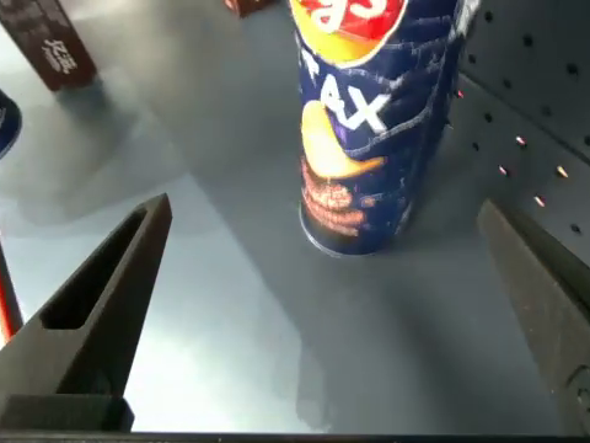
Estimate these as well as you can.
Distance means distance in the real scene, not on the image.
| Euclidean the spot at (402, 243)–the spot at (330, 139) | 12.6 cm |
| distance between the spot at (406, 256) and the spot at (290, 385) | 10.6 cm |
| nearer to lens (the spot at (525, 108) / the spot at (406, 256)) | the spot at (525, 108) |
| depth to the spot at (264, 238) | 26.8 cm |
| viewer distance to the spot at (290, 385) | 22.1 cm |
